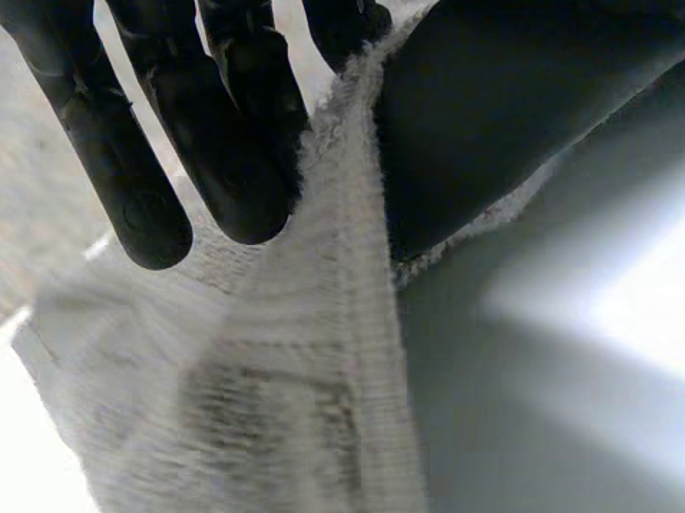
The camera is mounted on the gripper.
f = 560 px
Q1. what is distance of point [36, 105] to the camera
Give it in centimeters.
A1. approx. 49.2 cm

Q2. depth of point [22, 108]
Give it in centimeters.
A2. approx. 48.7 cm

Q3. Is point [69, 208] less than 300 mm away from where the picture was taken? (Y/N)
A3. N

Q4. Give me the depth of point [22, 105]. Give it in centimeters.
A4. approx. 48.6 cm

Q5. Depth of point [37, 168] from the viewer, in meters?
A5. approx. 0.502 m

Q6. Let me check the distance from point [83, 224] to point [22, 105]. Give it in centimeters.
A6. approx. 11.9 cm

